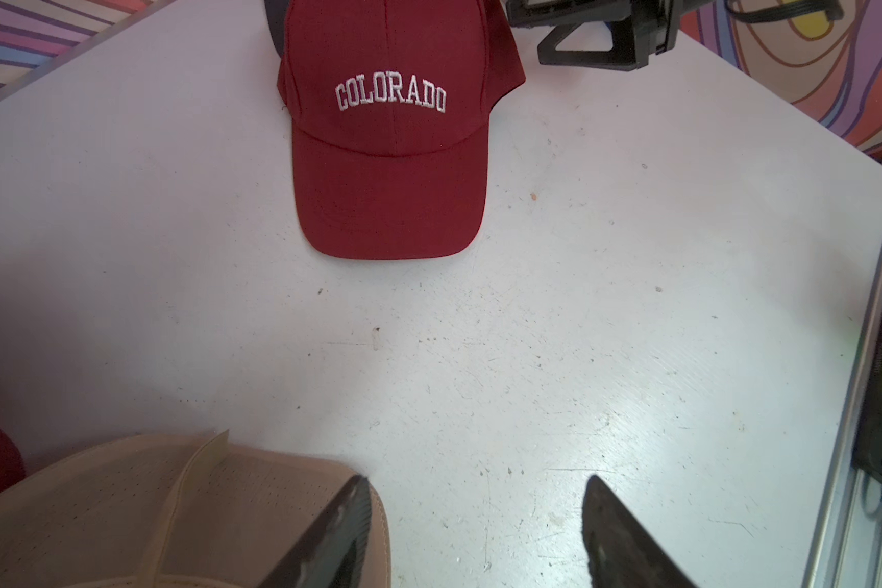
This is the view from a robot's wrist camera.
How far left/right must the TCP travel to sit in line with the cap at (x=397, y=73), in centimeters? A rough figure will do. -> Left by 5 cm.
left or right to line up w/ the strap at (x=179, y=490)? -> Left.
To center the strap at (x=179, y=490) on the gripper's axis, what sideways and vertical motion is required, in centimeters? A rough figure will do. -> Left by 14 cm, down by 7 cm.
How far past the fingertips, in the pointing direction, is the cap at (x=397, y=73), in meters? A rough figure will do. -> 0.21 m.
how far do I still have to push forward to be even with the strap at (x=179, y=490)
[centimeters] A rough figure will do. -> 5 cm.
